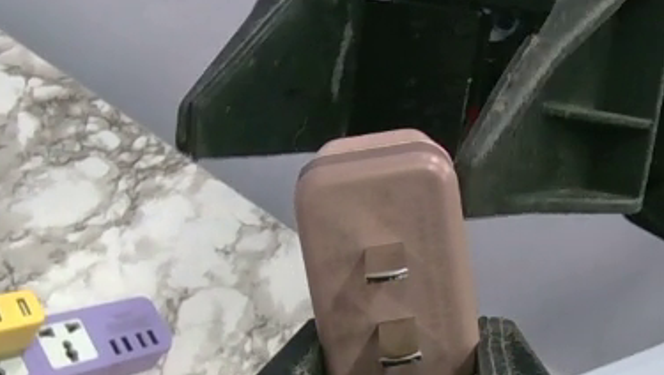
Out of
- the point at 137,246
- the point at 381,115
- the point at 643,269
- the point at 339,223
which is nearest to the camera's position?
the point at 339,223

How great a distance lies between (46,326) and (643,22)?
18.77 inches

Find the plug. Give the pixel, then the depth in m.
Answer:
[383, 262], 0.121 m

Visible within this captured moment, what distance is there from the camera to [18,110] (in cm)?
72.3

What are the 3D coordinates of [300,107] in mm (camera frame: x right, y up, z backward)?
(-8, 22, -221)

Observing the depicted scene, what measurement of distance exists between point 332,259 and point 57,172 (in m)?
0.620

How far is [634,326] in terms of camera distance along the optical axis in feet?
2.763

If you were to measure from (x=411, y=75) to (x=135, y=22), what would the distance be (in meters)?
0.609

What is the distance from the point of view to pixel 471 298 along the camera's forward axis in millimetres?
124

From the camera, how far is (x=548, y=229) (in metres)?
0.808

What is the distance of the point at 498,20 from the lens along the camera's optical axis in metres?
0.229

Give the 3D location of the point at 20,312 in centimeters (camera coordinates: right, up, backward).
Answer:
(-19.0, -7.8, -50.1)

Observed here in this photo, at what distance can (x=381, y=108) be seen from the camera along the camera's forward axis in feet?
0.801

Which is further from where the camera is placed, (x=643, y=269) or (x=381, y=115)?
(x=643, y=269)

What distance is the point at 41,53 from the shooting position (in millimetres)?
807

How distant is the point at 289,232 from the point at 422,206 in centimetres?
69.9

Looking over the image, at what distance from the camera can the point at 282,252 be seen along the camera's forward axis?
0.789 m

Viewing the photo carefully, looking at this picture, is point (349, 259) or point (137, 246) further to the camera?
point (137, 246)
